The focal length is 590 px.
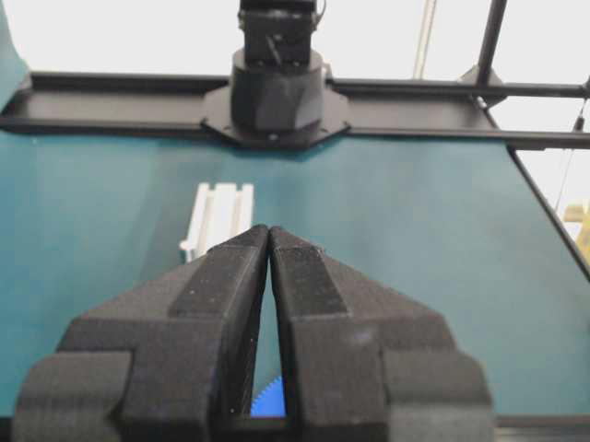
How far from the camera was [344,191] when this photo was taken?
63.0 cm

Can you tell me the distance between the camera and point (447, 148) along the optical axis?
28.47 inches

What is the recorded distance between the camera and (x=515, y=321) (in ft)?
1.523

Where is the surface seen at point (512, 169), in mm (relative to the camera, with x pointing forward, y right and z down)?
(680, 265, -55)

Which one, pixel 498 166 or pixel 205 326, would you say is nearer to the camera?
pixel 205 326

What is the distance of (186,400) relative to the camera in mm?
78

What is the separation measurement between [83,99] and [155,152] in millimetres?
191

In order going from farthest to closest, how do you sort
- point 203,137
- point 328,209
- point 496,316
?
point 203,137 → point 328,209 → point 496,316

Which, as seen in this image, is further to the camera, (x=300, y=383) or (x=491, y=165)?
(x=491, y=165)

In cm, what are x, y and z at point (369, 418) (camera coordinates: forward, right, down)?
(7.5, 1.1, 2.6)

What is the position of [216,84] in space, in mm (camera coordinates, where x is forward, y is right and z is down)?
(857, -99, -195)

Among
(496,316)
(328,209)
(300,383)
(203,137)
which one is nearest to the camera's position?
(300,383)

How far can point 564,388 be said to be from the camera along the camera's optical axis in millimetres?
408

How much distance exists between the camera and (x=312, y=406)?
77 mm

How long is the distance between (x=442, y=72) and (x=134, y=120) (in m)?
0.821

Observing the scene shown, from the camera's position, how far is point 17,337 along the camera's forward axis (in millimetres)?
436

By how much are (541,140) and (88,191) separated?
21.76 inches

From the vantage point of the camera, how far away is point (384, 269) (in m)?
0.516

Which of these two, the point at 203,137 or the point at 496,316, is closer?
the point at 496,316

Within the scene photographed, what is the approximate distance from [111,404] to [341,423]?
0.098 ft

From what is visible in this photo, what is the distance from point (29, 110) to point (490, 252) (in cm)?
60.9

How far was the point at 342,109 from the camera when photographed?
770 millimetres

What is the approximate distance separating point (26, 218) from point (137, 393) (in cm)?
54.5
